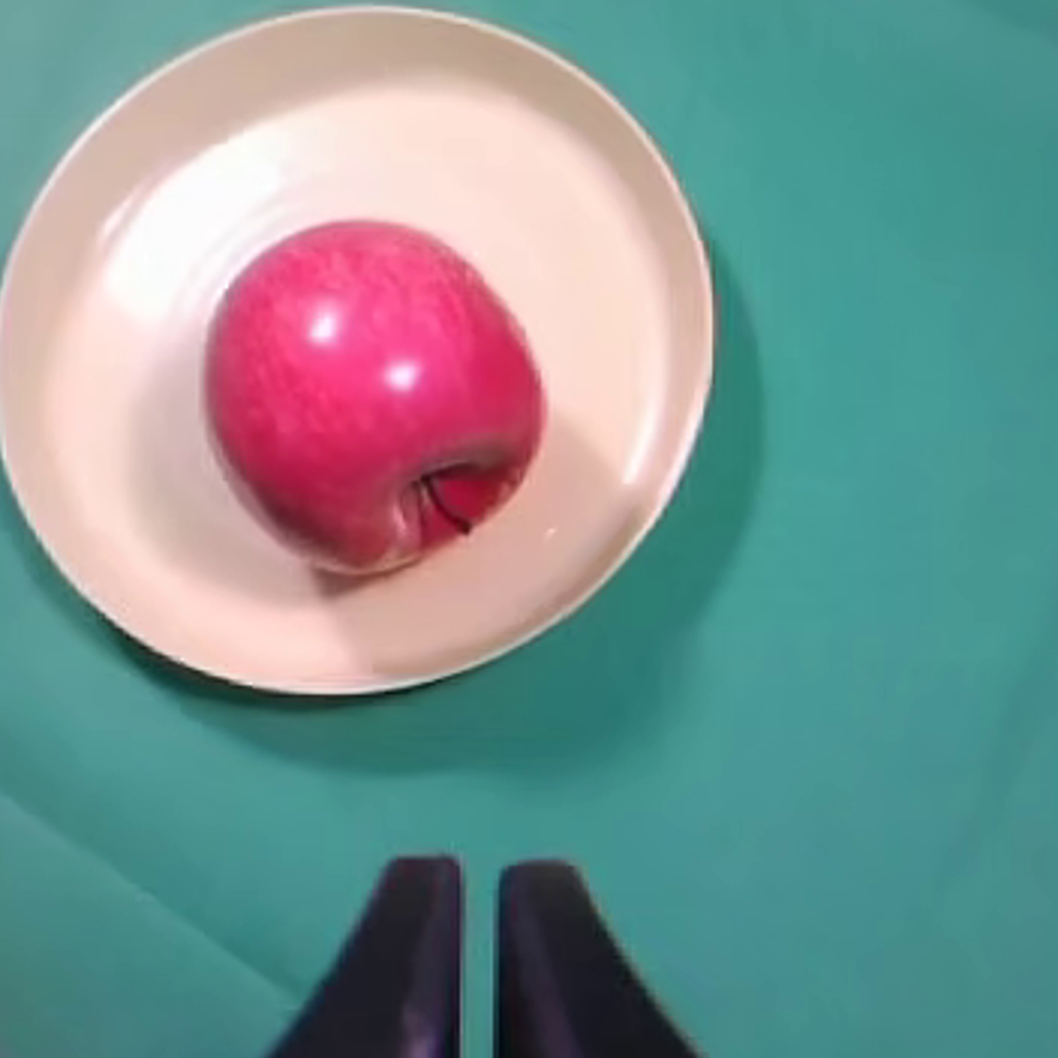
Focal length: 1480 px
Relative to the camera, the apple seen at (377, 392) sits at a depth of 30 cm.
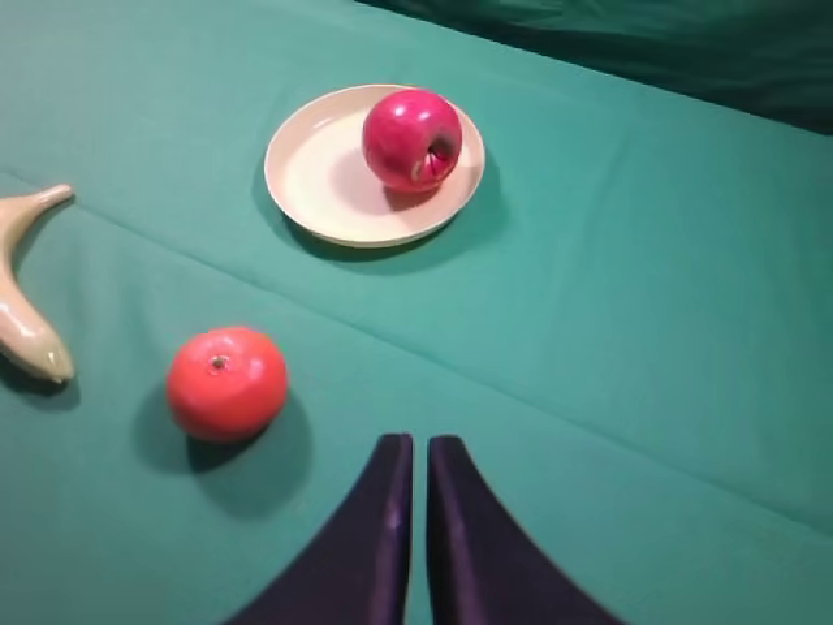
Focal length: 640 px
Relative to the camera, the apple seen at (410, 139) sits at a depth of 48 cm.
